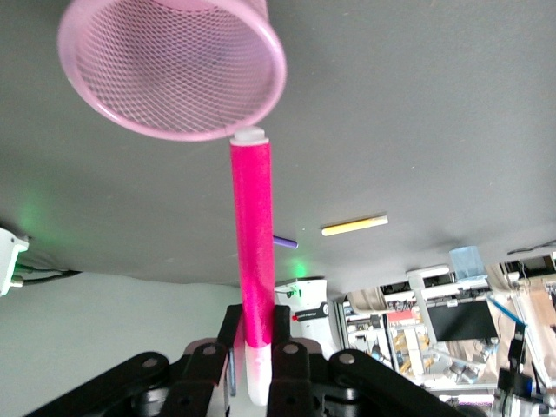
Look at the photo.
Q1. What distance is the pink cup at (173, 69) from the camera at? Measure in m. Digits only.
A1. 0.186

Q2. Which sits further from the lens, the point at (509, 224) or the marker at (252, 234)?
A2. point at (509, 224)

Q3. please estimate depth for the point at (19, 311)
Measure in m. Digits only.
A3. 0.672

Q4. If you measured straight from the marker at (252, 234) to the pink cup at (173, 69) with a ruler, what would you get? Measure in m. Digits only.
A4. 0.113

